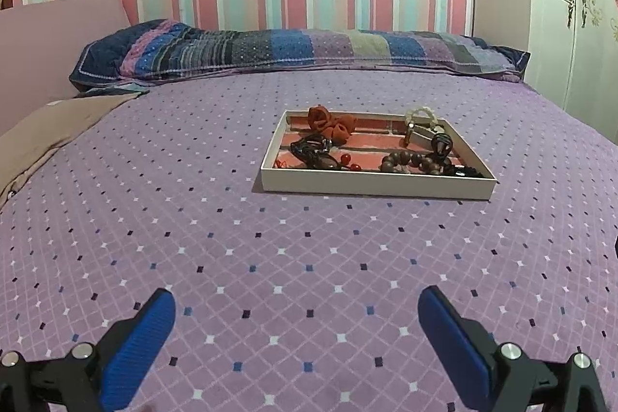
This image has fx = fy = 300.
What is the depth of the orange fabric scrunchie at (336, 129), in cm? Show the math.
Actual span ~ 8.6 cm
Edge pixels: (307, 116), (352, 131)
Apparent span = sqrt((352 - 307)**2 + (131 - 116)**2) = 47 px
Distance = focal length * actual span / apparent span = 300 * 8.6 / 47 = 54.9 cm
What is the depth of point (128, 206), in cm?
37.1
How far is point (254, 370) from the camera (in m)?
0.196
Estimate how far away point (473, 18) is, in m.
1.448
